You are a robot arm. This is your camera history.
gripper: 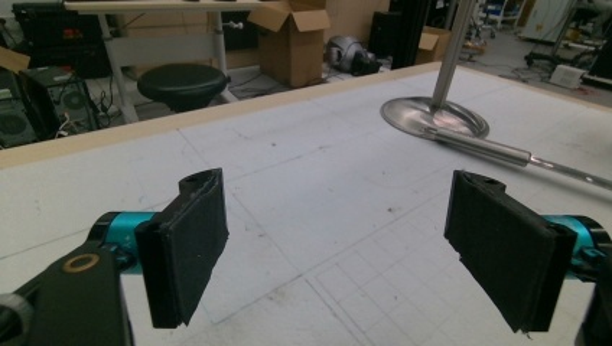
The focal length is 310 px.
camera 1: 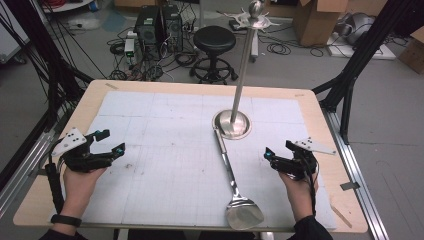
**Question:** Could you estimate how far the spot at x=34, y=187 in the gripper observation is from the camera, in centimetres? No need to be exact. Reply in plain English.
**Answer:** The depth of the spot at x=34, y=187 in the gripper observation is 27 cm.

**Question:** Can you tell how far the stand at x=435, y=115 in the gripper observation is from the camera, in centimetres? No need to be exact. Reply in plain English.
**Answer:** The distance between the camera and the stand at x=435, y=115 in the gripper observation comes out to 44 cm.

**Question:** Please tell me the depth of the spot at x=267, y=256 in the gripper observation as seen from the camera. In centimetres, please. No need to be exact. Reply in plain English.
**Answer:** The depth of the spot at x=267, y=256 in the gripper observation is 22 cm.

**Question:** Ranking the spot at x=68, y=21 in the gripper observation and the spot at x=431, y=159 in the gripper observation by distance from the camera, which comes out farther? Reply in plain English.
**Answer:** Out of the spot at x=68, y=21 in the gripper observation and the spot at x=431, y=159 in the gripper observation, the one further from the camera is the spot at x=68, y=21 in the gripper observation.

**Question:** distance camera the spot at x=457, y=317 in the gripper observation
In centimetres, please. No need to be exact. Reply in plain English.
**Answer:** The distance between the lens and the spot at x=457, y=317 in the gripper observation is 19 cm.

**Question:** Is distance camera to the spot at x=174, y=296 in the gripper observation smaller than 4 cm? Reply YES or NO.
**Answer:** NO

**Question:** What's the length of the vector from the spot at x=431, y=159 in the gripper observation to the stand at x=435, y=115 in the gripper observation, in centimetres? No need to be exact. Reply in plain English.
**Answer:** The spot at x=431, y=159 in the gripper observation and the stand at x=435, y=115 in the gripper observation are 12 cm apart.

